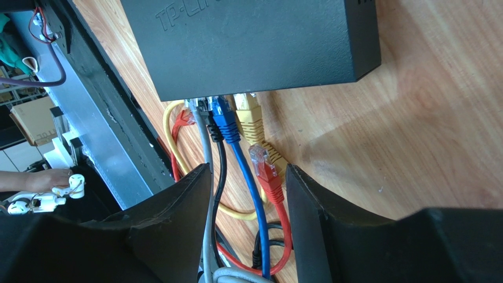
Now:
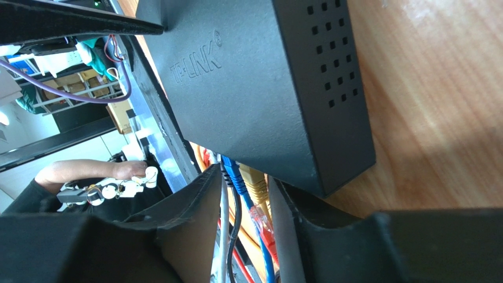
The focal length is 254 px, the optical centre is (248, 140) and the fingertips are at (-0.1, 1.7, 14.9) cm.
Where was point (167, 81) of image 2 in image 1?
[151, 33]
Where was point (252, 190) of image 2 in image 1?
[250, 128]
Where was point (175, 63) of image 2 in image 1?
[166, 7]
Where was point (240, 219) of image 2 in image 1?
[224, 179]
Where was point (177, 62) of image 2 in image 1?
[171, 4]
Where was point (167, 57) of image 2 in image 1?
[152, 4]
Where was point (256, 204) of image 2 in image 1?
[254, 144]
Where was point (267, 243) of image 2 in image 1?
[266, 178]
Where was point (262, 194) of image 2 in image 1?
[262, 133]
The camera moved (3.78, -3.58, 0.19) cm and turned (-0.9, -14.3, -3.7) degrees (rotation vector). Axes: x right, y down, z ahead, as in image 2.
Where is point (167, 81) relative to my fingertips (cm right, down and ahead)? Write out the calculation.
In image 1: (151, 33)
Lens distortion: small
Corrected for the turn = (151, 33) rotated by (0.9, 14.3, 3.7) degrees = (225, 31)
Disparity in x = 225 − 167 = 58 px
Pixels from centre = 225 − 248 = -23 px
Depth = (focal length × move right − pixels from centre × move ahead) ÷ disparity = (254 × 3.78 − (-23) × 0.19) ÷ 58 = (960.12 − (-4.37)) ÷ 58 = 964.49 ÷ 58 = 16.6 cm
Right of the camera = (x − centre x) × depth ÷ focal length = (167 − 248) × 16.6 ÷ 254 = -5.3 cm
Down from the camera = (y − centre y) × depth ÷ focal length = (81 − 140) × 16.6 ÷ 254 = -3.9 cm
From the fingertips = (right, down, depth) − fingertips = (-5.3, -3.9, 16.6) − (-0.1, 1.7, 14.9) = (-5.2, -5.6, 1.7) cm
Would closing now pinch that exact spot? no
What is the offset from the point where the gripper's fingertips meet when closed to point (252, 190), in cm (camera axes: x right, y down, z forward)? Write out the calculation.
In image 1: (250, 128)
Lens distortion: small
Corrected for the turn = (250, 128) rotated by (0.9, 14.3, 3.7) degrees = (316, 126)
Disparity in x = 316 − 252 = 64 px
Pixels from centre = 316 − 248 = 68 px
Depth = (focal length × move right − pixels from centre × move ahead) ÷ disparity = (254 × 3.78 − 68 × 0.19) ÷ 64 = (960.12 − 12.92) ÷ 64 = 947.2 ÷ 64 = 14.8 cm
Right of the camera = (x − centre x) × depth ÷ focal length = (252 − 248) × 14.8 ÷ 254 = 0.2 cm
Down from the camera = (y − centre y) × depth ÷ focal length = (190 − 140) × 14.8 ÷ 254 = 2.9 cm
From the fingertips = (right, down, depth) − fingertips = (0.2, 2.9, 14.8) − (-0.1, 1.7, 14.9) = (0.3, 1.2, -0.1) cm
Would closing now pinch that exact spot? yes
